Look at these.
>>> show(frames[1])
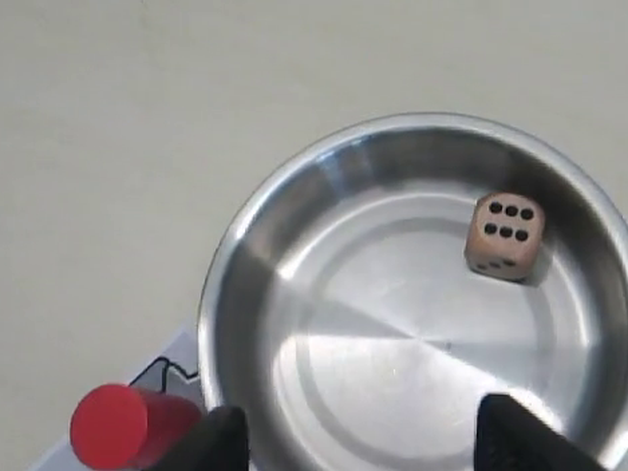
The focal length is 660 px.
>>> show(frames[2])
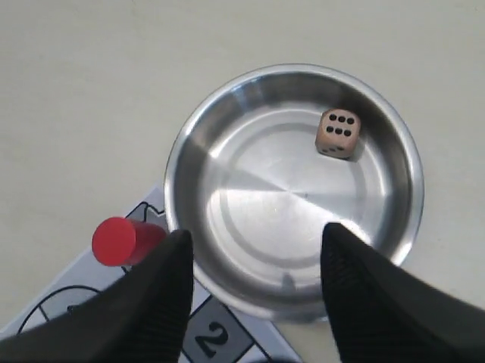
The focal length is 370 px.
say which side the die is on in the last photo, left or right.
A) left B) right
B)
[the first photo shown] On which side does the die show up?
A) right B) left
A)
